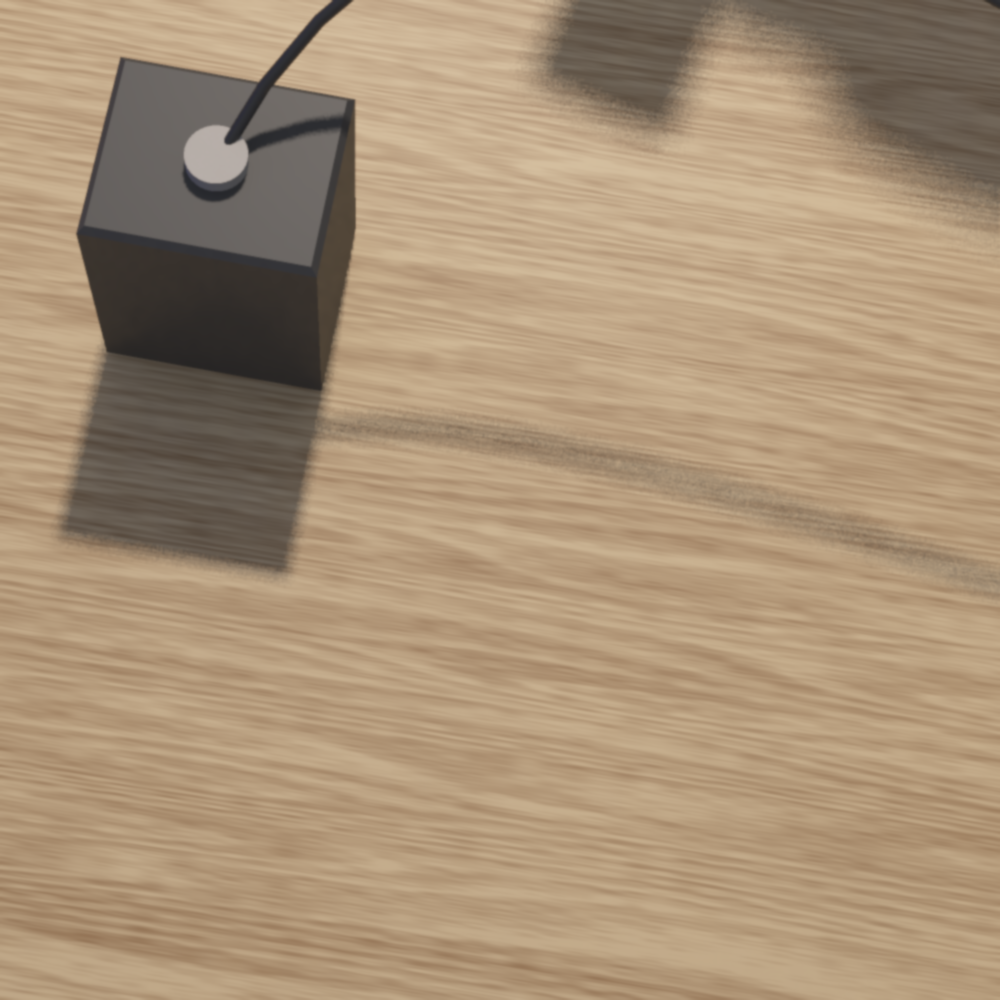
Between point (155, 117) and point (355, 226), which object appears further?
point (355, 226)

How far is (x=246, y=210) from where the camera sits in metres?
0.681

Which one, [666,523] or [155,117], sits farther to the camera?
[666,523]

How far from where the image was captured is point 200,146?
68.0 cm

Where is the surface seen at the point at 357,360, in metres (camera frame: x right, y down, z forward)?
(-0.043, -0.043, 0.765)

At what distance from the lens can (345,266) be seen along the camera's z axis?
2.505 feet

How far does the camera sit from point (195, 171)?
2.224ft

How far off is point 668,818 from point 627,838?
0.044ft

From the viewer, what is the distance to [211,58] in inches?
31.29

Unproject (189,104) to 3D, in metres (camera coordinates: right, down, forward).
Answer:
(-0.085, -0.109, 0.690)

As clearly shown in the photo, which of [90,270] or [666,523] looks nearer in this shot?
[90,270]

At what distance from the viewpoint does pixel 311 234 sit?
2.229 ft

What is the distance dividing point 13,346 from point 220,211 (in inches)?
4.42

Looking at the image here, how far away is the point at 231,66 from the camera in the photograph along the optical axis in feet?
2.606

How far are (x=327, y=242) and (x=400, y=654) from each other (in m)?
0.126

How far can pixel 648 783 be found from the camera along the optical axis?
72.8cm

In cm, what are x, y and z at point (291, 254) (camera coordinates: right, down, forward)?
(-5.6, -6.6, 67.7)

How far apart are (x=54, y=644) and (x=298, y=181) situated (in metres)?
0.157

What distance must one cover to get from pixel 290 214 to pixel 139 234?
0.134 feet

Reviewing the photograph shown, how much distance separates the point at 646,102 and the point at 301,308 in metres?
0.159

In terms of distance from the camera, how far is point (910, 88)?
80.5 cm
